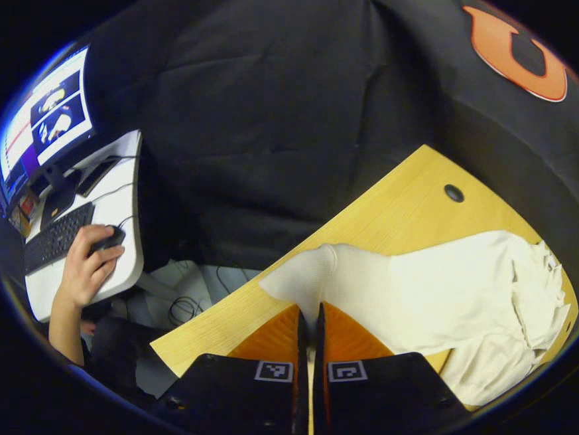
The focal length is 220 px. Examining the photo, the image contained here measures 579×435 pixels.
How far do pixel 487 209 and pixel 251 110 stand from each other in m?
0.668

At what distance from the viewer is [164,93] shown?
16.70 inches

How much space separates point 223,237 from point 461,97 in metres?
1.046

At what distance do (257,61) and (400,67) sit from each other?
371mm

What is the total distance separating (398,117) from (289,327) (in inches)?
24.89

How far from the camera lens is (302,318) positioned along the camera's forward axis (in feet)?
0.405

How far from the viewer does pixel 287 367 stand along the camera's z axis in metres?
0.065

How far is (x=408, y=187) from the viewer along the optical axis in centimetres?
37.1

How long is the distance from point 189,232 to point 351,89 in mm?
908

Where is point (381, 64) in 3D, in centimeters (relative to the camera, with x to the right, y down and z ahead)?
(22.3, -46.4, 37.9)

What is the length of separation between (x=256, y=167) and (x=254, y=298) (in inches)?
20.83

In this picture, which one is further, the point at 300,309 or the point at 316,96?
the point at 316,96

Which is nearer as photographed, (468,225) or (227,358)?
(227,358)

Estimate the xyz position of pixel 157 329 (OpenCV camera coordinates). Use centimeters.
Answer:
(-71.9, 64.8, 80.5)

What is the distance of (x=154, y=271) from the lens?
91.8 cm

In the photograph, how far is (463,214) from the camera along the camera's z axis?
1.063ft

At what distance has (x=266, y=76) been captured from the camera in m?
0.425

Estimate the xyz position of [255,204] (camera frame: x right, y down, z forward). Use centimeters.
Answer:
(-13.2, -5.8, 81.1)

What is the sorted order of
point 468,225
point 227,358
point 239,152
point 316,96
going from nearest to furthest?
point 227,358 < point 468,225 < point 316,96 < point 239,152

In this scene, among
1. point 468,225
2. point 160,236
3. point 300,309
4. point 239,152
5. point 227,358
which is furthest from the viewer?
point 160,236

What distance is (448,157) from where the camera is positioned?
443 millimetres

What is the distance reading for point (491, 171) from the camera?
339mm

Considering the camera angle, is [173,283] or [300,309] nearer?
[300,309]
